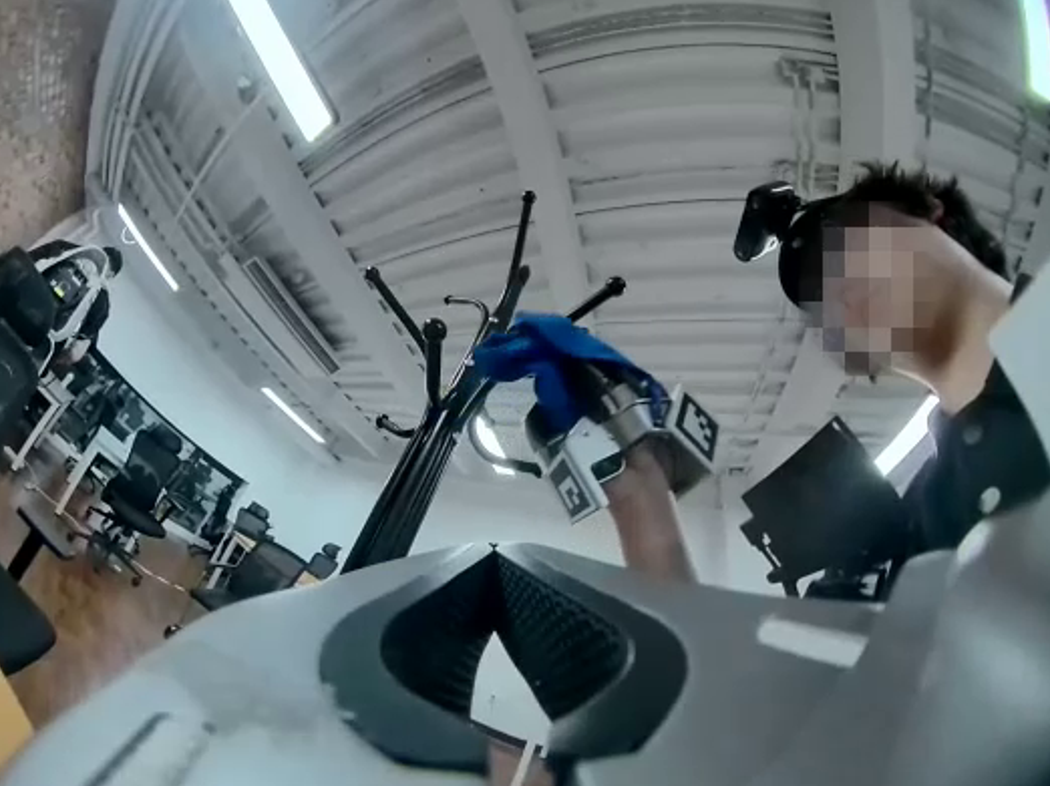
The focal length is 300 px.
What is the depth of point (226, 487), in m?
3.85
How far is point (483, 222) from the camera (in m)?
1.73
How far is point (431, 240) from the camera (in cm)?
193.3
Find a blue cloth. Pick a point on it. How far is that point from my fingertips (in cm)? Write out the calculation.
Where the fingertips would meet: pixel (508, 532), depth: about 11.0 cm
Blue cloth: pixel (544, 344), depth: about 28.9 cm
Ahead = object depth - fingertip depth = 28.9 - 11.0 = 17.9 cm
Right of the fingertips: about 4.6 cm
Down from the fingertips: about -10.1 cm
Distance = sqrt(ahead^2 + right^2 + down^2) = sqrt(17.9^2 + 4.6^2 + (-10.1)^2) = 21.1 cm
